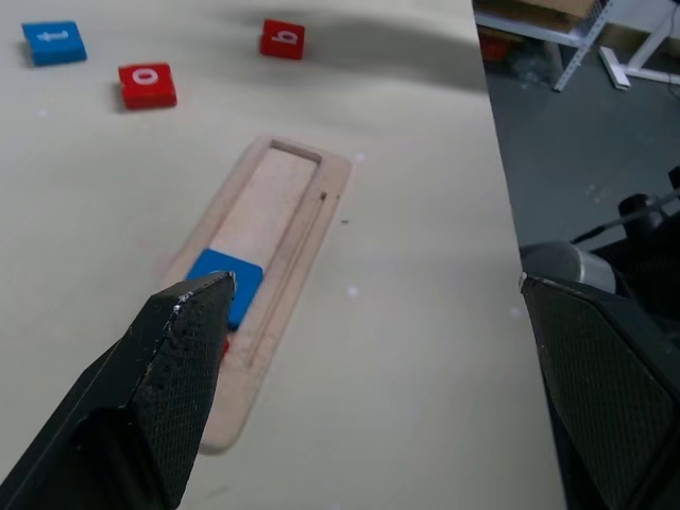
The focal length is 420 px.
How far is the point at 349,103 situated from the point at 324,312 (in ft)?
0.520

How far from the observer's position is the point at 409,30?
0.354m

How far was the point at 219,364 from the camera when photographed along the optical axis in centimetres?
9.4

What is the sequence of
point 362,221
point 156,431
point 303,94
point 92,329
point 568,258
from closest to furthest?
point 156,431, point 92,329, point 362,221, point 303,94, point 568,258

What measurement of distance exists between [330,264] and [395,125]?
12.1 centimetres

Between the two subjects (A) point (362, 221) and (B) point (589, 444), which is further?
(A) point (362, 221)

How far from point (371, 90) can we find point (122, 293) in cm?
21.3

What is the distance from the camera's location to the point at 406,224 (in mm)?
241

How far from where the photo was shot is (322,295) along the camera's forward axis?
20.9cm

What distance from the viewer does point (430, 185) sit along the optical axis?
26.1cm

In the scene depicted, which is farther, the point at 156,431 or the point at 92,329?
the point at 92,329

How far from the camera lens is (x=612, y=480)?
68mm

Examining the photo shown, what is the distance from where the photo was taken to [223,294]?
9.7cm

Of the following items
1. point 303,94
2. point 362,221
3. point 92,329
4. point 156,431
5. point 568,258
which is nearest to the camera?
point 156,431

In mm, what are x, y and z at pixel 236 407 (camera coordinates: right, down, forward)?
(-43, 63, 175)

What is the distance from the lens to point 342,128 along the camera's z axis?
0.275 m

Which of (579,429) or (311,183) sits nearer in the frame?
(579,429)

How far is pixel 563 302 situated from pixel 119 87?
0.280 m

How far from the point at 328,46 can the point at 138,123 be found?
6.16 inches

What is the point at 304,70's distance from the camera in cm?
30.0

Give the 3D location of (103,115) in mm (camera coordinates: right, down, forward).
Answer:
(-141, -85, 247)

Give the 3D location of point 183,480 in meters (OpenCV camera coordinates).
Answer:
(-0.027, 0.039, 0.072)

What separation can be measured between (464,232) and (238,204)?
13.0cm
